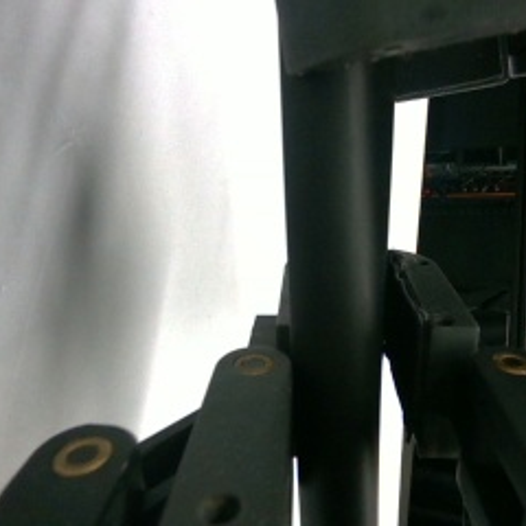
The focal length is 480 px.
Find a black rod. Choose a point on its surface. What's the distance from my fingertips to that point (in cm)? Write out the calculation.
Where the fingertips would meet: pixel (354, 290), depth ≈ 11.2 cm
Black rod: pixel (338, 106), depth ≈ 6.1 cm
Forward = object depth - fingertip depth = 6.1 - 11.2 = -5.1 cm
Right of the fingertips ≈ -0.6 cm
Down from the fingertips ≈ -2.7 cm
Total distance = sqrt(forward^2 + right^2 + down^2) = sqrt((-5.1)^2 + (-0.6)^2 + (-2.7)^2) = 5.8 cm
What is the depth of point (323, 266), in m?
0.066
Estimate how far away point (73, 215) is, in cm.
12.0
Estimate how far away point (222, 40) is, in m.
0.175
